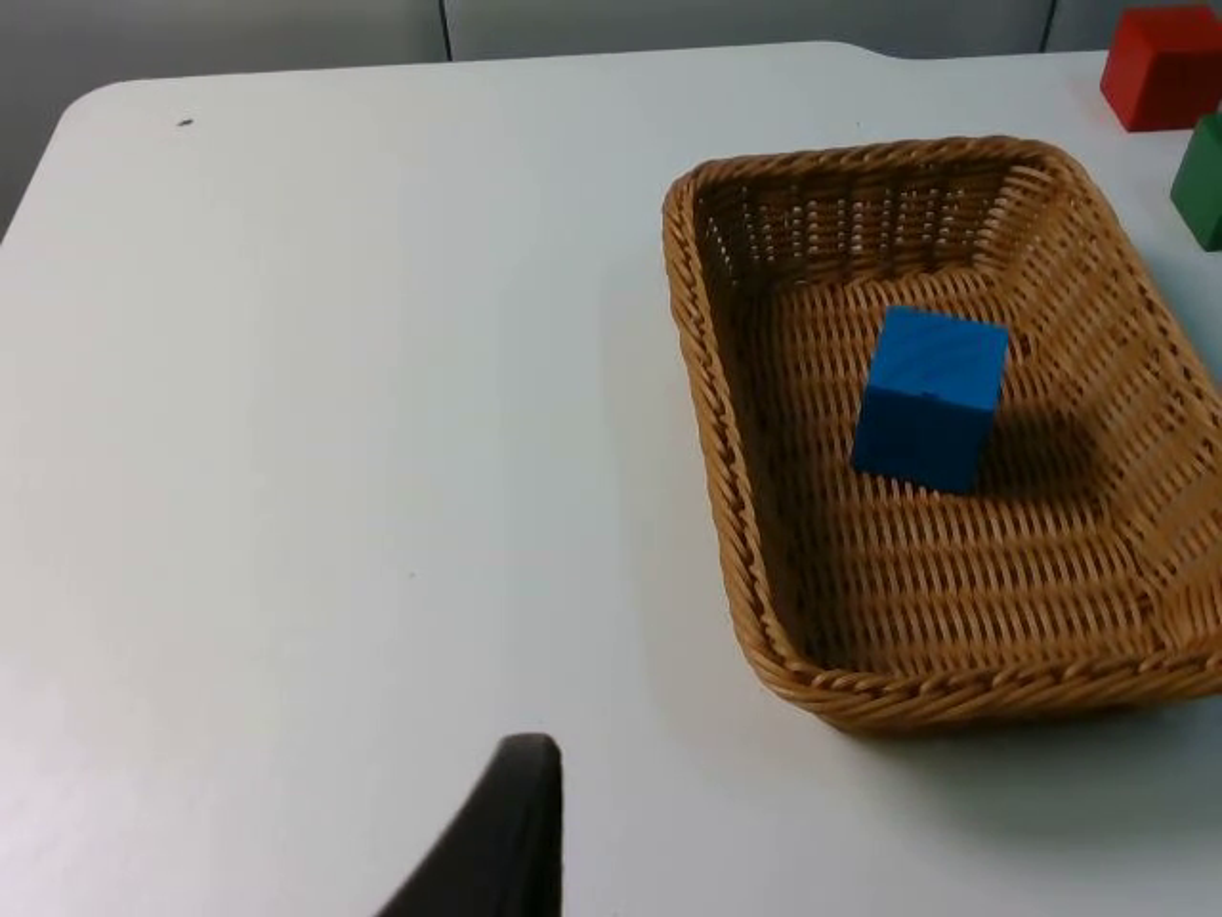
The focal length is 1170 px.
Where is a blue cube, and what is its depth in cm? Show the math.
Position in the image: (936, 371)
Opposite edges: (911, 481), (949, 318)
Span in the image = √((949 − 911)² + (481 − 318)²) = 167 px
Real span ≈ 7.0 cm
Depth = focal length × real span ÷ span in the image = 1170 × 7.0 ÷ 167 = 49.0 cm
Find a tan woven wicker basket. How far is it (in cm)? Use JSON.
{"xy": [1058, 591], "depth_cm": 46.5}
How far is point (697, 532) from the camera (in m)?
0.50
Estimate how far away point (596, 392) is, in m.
0.56
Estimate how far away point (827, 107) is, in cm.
70.9
